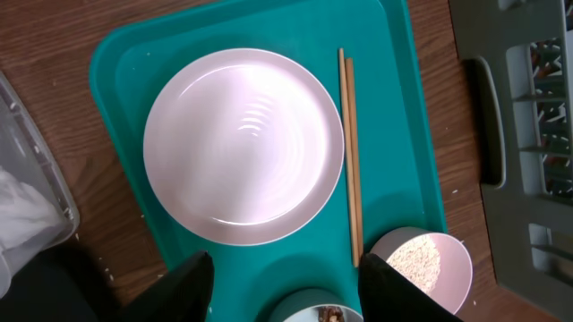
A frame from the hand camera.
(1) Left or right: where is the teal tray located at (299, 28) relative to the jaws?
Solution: right
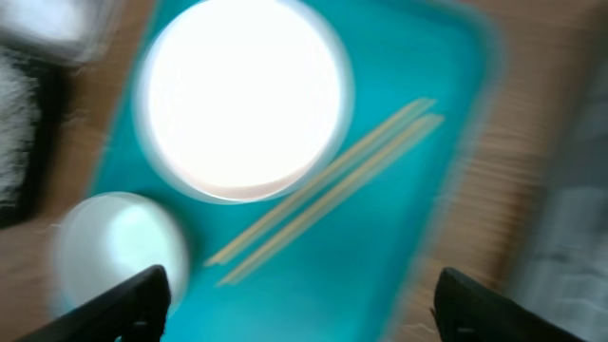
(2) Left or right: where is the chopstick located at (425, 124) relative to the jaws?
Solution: right
